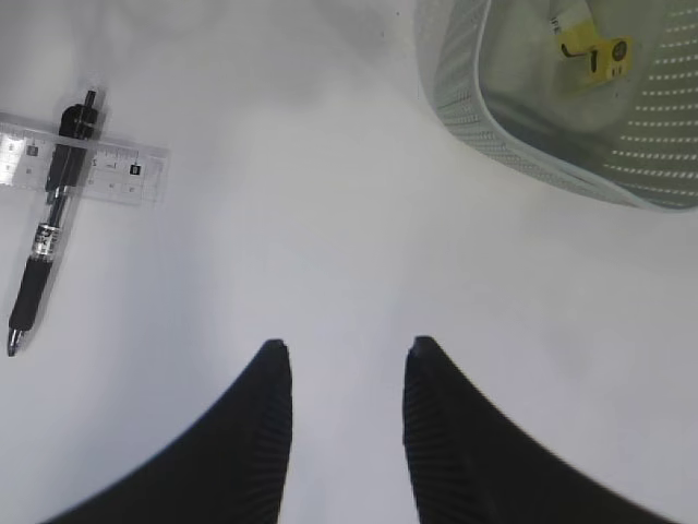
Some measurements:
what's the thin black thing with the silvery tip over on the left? it's a pen with a black grip.
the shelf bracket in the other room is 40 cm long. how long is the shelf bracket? the shelf bracket is 40 cm long.
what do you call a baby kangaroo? a joey
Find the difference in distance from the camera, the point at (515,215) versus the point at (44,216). 5.6 centimeters
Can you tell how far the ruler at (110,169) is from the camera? 28.6 centimeters
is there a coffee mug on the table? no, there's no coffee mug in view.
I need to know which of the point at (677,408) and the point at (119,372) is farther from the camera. the point at (677,408)
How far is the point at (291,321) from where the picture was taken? 32.2 centimeters
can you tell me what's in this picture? a pen and a clear ruler lie crossed on a white surface, with a pale basket holding something yellow at the top right and two dark gripper fingers at the bottom.
